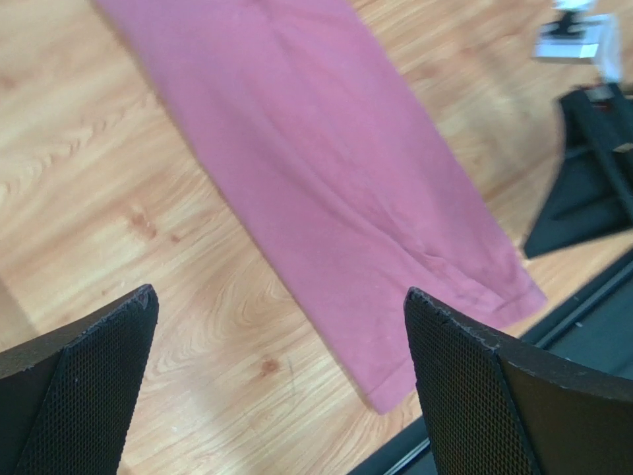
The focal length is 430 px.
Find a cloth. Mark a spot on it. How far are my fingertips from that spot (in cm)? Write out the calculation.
Where the fingertips would meet: pixel (278, 296), depth ~ 14.9 cm
Cloth: pixel (302, 119), depth ~ 40.7 cm
Forward = object depth - fingertip depth = 40.7 - 14.9 = 25.8 cm
Right of the fingertips ~ 2.2 cm
Down from the fingertips ~ -13.5 cm
Distance = sqrt(forward**2 + right**2 + down**2) = sqrt(25.8**2 + 2.2**2 + (-13.5)**2) = 29.2 cm
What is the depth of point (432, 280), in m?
0.402
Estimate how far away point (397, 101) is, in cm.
41.9
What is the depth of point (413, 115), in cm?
41.9
